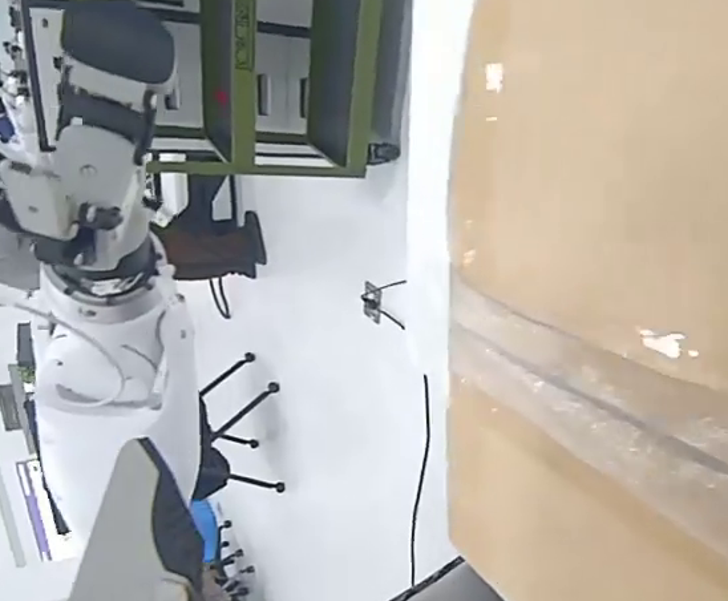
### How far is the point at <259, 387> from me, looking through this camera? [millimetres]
Approximately 3394mm

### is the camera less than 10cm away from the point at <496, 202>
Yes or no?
No

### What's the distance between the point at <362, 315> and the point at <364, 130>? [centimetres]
Approximately 64.7cm

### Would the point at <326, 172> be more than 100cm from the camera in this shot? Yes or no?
Yes

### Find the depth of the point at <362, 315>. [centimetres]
Approximately 228.4cm

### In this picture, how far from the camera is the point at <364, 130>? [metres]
Approximately 1.906m

